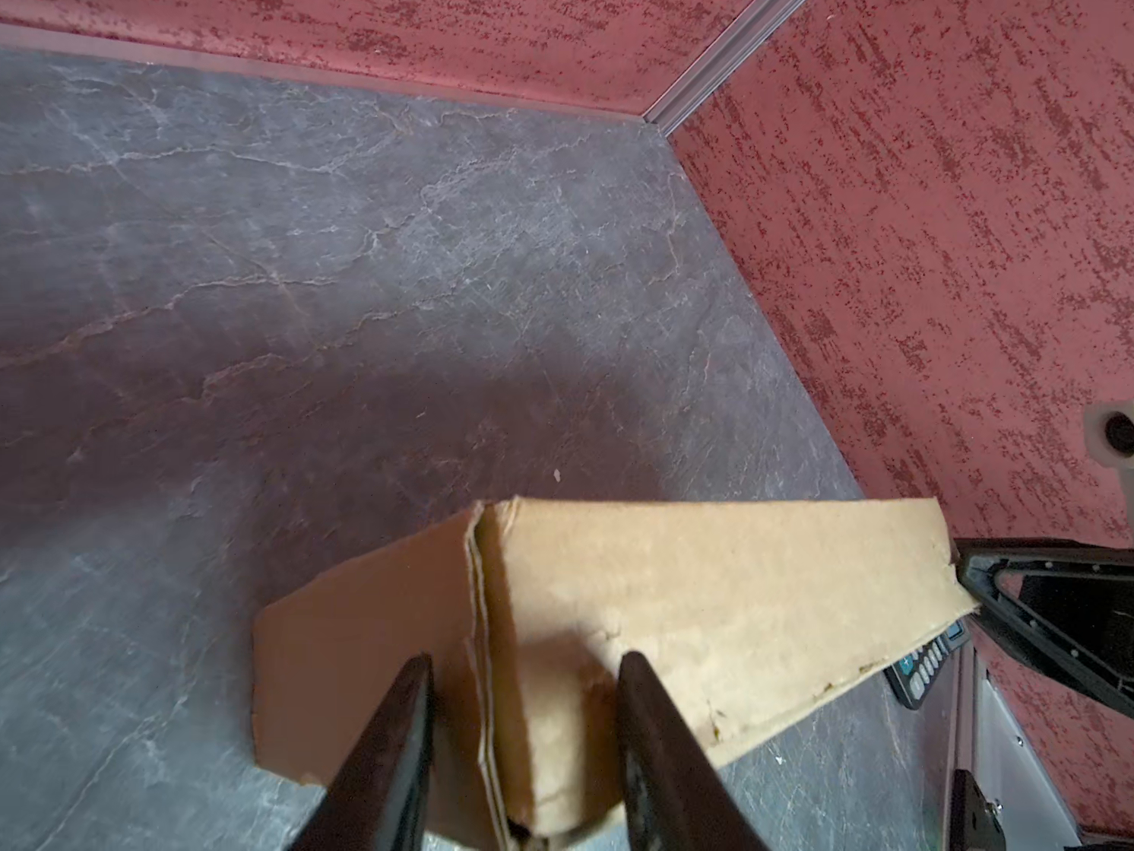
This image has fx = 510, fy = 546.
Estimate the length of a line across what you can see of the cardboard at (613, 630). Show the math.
Real size ≈ 26.8 cm
Edges: (285, 774), (911, 500)
Apparent size = √((911 - 285)² + (774 - 500)²) = 683 px
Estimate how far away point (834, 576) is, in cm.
16.9
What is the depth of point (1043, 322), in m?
0.536
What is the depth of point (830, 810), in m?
0.372
